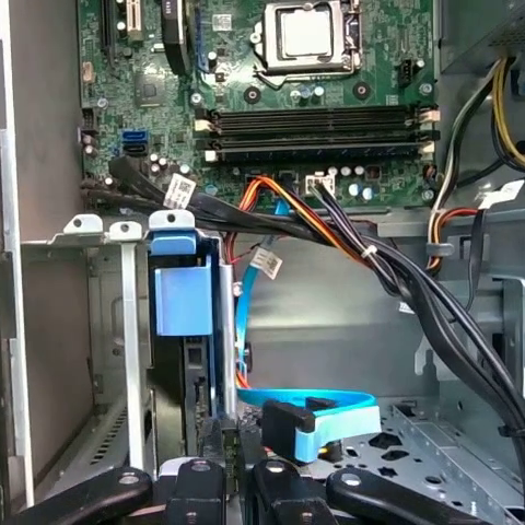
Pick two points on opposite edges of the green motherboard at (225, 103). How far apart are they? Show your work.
Real span ≈ 24.1 cm
Edge pixels: (82, 103), (433, 103)
Span in the image = 433 − 82 = 351 px
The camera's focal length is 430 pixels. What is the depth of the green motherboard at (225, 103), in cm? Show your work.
Depth = focal length × real span ÷ span in the image = 430 × 24.1 ÷ 351 = 29.5 cm
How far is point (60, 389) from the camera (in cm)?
24.9
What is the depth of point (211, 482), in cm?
10.8
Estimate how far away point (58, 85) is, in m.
0.263
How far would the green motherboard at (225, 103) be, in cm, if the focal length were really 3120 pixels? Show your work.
Depth = focal length × real span ÷ span in the image = 3120 × 24.1 ÷ 351 = 214.2 cm
